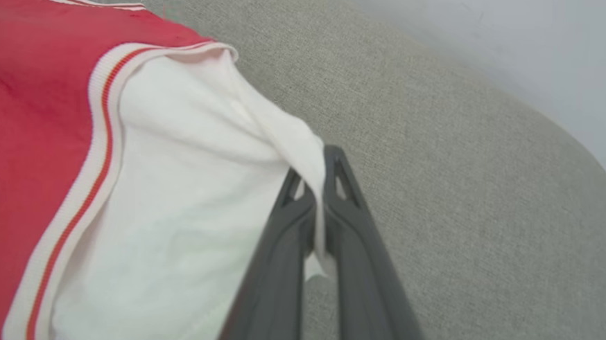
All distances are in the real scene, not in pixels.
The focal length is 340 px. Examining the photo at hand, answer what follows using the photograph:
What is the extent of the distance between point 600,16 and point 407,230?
34.4 centimetres

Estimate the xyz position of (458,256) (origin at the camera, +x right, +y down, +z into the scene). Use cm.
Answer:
(10.9, 6.0, 23.8)

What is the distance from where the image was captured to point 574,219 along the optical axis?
283 millimetres

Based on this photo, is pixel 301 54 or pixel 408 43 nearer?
pixel 301 54

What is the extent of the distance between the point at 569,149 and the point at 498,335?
0.208 m

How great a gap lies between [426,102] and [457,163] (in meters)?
0.058

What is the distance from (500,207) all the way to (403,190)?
0.284 ft

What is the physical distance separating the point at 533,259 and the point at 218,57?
0.877 feet

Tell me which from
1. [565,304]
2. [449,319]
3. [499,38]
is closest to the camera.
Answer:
[449,319]

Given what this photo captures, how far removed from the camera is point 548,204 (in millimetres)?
279

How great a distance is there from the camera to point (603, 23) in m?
0.339

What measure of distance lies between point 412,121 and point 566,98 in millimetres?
327

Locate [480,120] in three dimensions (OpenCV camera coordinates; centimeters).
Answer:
(15.8, -4.4, 29.2)

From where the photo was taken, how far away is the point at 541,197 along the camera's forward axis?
0.279m

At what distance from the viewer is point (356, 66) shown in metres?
0.274

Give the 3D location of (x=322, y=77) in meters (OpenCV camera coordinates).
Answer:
(0.016, -0.073, 0.260)

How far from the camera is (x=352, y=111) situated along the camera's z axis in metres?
0.255

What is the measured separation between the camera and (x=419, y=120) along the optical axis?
271mm

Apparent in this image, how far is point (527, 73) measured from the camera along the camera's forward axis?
0.431 meters

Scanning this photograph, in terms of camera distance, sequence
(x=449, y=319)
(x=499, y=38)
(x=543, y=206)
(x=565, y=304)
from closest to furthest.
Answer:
(x=449, y=319) → (x=565, y=304) → (x=543, y=206) → (x=499, y=38)

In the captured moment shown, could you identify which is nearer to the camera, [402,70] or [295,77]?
[295,77]

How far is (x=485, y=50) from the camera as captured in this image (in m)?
0.433

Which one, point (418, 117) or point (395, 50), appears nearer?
point (418, 117)
